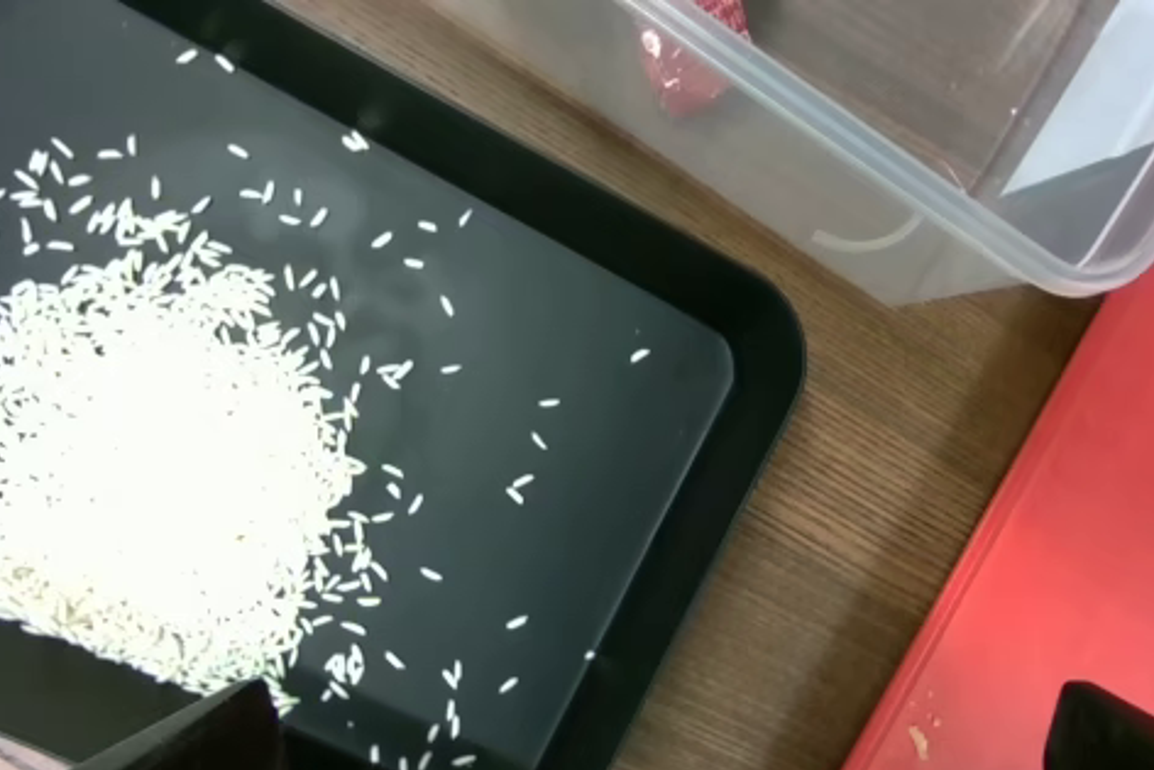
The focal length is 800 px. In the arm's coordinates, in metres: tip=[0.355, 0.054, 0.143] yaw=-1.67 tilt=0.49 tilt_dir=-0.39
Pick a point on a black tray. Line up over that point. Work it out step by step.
Black tray: pixel (602, 284)
Spot straight below the gripper: (595, 554)
Offset right in the image ≈ 0.002 m
Offset up in the image ≈ 0.083 m
Image right, in the arm's axes = (cos(yaw), sin(yaw)) = (cos(-1.67), sin(-1.67)) = (-0.099, -0.995)
Image up, in the arm's axes = (-sin(yaw), cos(yaw)) = (0.995, -0.099)
Move = offset right · image right + offset up · image up = 0.002 · (-0.099, -0.995) + 0.083 · (0.995, -0.099) = (0.082, -0.010) m
New position = tip + move = (0.355, 0.054) + (0.082, -0.010) = (0.437, 0.044) m
Length of the move = √(0.082² + (-0.010)²) = 0.083 m
Lined up before the move (within 0.02 m)? 0.083 ≥ 0.02, so no
